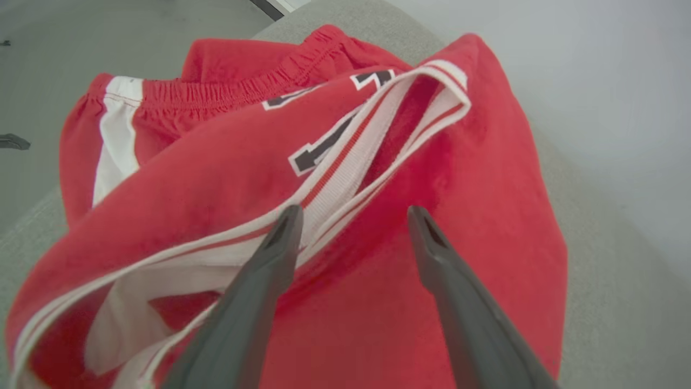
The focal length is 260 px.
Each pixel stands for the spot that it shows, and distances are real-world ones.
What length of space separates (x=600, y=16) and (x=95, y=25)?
35.75 inches

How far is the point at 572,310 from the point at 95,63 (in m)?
0.865

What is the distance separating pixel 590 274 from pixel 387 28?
316mm

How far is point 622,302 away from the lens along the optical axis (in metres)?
0.245

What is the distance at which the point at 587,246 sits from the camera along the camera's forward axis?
251 mm

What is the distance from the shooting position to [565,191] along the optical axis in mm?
267

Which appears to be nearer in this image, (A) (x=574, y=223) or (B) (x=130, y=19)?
(A) (x=574, y=223)

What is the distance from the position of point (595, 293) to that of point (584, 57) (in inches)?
11.64

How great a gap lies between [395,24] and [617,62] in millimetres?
289

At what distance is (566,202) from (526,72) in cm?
19.9

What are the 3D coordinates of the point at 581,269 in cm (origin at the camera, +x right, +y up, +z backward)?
(22.0, -5.9, -23.8)

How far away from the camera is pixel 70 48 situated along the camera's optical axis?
0.511 m

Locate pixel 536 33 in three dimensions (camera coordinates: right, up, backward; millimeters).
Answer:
(252, 229, -334)

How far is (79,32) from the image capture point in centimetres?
52.5

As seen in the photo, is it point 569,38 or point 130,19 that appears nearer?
point 569,38

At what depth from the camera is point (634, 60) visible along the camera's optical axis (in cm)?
29.9

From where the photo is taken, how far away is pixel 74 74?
19.50 inches

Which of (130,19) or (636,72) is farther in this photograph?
(130,19)

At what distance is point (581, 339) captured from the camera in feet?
0.701

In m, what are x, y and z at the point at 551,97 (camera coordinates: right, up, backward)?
(0.275, 0.146, -0.341)

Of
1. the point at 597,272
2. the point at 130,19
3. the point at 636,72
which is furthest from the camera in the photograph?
the point at 130,19

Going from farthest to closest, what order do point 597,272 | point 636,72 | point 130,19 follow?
point 130,19 → point 636,72 → point 597,272

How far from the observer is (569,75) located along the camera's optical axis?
331 mm
